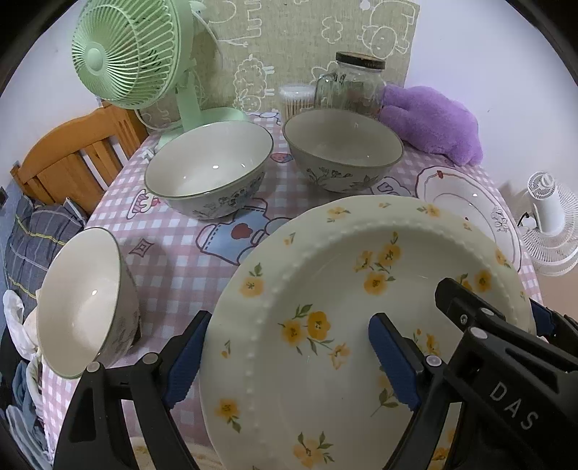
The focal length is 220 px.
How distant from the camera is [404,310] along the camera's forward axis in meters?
0.125

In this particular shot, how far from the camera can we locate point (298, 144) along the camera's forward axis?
0.697 feet

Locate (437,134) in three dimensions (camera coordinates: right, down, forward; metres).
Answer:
(0.244, -0.198, 0.273)

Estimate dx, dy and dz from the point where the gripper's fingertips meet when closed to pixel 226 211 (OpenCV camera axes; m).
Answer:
(-0.057, -0.072, 0.060)

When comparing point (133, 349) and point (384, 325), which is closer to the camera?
point (384, 325)

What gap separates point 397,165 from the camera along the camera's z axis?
0.284m

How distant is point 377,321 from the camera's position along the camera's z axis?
0.105 meters

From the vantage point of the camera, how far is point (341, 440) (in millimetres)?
92

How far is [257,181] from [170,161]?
10.7 cm

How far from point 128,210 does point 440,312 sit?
356mm

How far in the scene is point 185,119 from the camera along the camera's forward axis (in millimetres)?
282

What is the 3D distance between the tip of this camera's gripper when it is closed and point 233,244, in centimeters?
10.6

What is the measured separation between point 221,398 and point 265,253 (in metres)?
0.076

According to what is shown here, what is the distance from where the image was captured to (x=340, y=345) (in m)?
0.119

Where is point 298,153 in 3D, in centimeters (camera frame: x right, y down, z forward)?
(0.7, -8.9, 18.5)

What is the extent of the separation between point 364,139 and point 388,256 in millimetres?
174

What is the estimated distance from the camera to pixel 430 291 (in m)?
0.124

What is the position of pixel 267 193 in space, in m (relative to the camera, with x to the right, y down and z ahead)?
(-0.027, -0.067, 0.247)

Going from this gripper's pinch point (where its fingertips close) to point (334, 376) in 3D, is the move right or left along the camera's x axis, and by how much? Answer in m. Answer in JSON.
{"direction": "right", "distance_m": 0.025}

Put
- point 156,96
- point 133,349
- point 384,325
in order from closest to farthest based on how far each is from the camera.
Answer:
point 384,325, point 133,349, point 156,96

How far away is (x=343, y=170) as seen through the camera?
0.577 feet

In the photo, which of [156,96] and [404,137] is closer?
[156,96]

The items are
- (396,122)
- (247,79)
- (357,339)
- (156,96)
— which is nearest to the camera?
(357,339)

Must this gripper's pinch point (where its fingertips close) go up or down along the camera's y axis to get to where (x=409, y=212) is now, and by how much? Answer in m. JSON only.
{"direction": "up", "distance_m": 0.061}

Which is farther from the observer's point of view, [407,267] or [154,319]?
[154,319]

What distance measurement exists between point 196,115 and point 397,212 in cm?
33.5

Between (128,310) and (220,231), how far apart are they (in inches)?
4.87
